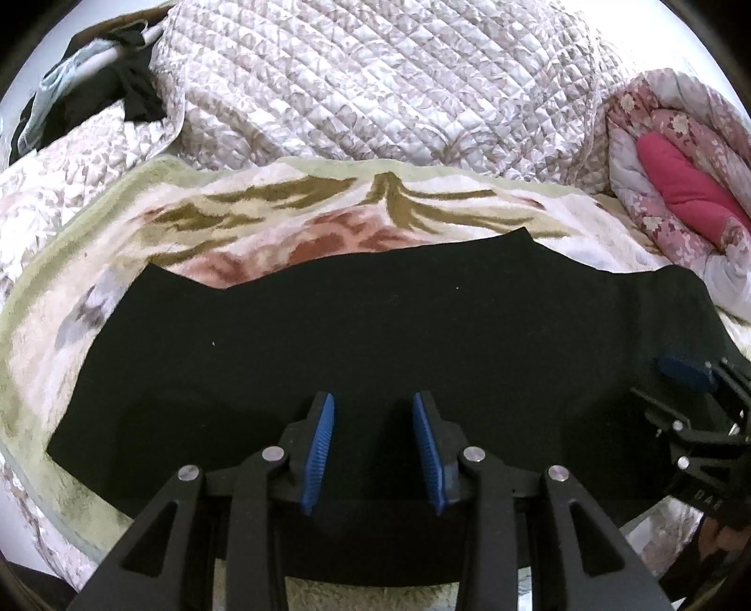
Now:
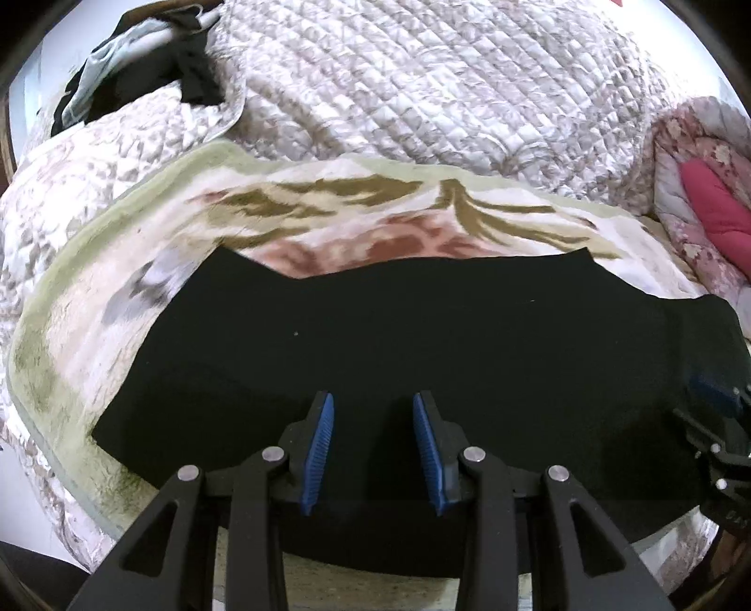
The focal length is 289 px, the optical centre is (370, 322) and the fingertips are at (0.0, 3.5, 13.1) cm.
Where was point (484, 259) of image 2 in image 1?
[407, 249]
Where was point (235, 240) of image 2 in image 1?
[164, 257]
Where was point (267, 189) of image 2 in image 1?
[198, 202]
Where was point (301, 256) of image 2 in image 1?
[228, 266]
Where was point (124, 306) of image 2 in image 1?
[70, 330]
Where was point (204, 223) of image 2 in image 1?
[139, 242]
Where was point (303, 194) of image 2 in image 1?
[233, 203]
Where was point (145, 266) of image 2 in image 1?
[89, 290]
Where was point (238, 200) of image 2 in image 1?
[170, 217]
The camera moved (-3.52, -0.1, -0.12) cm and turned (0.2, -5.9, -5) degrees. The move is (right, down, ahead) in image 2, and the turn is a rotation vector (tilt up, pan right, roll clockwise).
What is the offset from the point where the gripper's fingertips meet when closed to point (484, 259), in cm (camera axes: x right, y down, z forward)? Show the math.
Same point in image 1: (407, 249)
Lens distortion: too large to triangulate
Depth: about 20.0 cm
Right of the camera: about 8.4 cm
Down from the camera: about -4.7 cm
Offset = (right, down, depth) - fingertips = (8.4, -4.7, 20.0) - (0.0, 3.5, 13.1) = (8.4, -8.2, 6.9) cm
Between the fingers? no
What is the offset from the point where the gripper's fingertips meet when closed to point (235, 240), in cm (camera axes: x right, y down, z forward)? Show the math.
Same point in image 1: (164, 257)
Lens distortion: too large to triangulate
Depth: about 20.6 cm
Right of the camera: about -10.8 cm
Down from the camera: about -6.5 cm
Offset = (right, down, depth) - fingertips = (-10.8, -6.5, 20.6) - (0.0, 3.5, 13.1) = (-10.8, -10.0, 7.5) cm
Between the fingers? no
